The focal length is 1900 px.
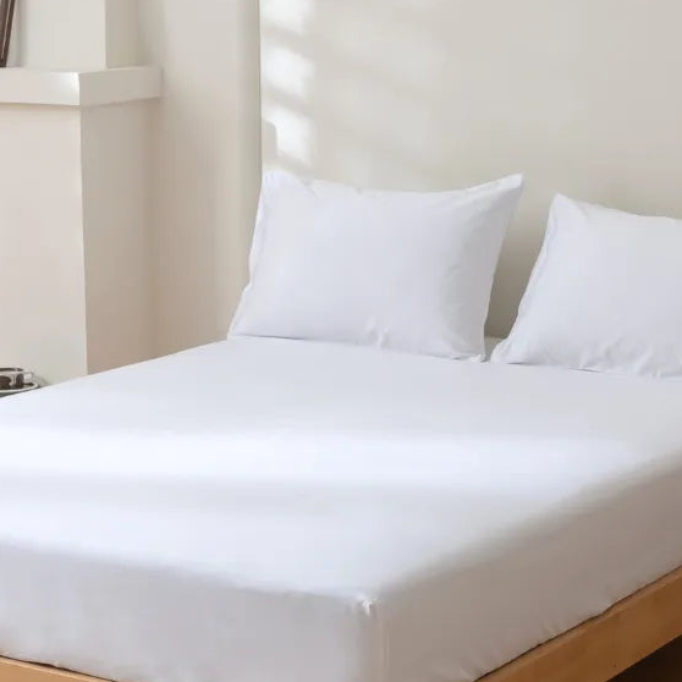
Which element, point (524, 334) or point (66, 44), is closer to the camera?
point (524, 334)

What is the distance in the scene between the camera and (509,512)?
3.27 metres

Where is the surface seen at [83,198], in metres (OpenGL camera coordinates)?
(-0.71, 0.39, -5.24)

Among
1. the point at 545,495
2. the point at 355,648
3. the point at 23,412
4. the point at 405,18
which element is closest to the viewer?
the point at 355,648

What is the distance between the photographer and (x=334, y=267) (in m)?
4.70

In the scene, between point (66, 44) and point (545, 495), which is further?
point (66, 44)

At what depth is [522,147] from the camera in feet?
16.0

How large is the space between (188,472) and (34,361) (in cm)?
192

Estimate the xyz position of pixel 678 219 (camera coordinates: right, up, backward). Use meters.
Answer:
(0.81, 0.29, -4.57)

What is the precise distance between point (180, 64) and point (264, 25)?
308 mm

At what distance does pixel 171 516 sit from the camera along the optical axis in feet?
10.8

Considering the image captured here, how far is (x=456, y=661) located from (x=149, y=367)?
1724 millimetres

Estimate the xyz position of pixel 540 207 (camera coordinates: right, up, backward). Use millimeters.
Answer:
(513, 344, -4877)

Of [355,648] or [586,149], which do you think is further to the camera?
[586,149]

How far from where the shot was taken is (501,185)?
4.70 metres

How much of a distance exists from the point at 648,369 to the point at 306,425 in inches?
33.9

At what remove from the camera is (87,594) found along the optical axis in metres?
3.13

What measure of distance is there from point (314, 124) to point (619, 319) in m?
1.25

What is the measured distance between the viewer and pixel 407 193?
478 centimetres

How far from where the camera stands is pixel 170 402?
164 inches

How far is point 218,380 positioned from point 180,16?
56.6 inches

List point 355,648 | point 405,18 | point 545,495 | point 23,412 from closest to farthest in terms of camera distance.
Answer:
point 355,648 < point 545,495 < point 23,412 < point 405,18

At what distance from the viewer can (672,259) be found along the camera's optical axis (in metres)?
4.31
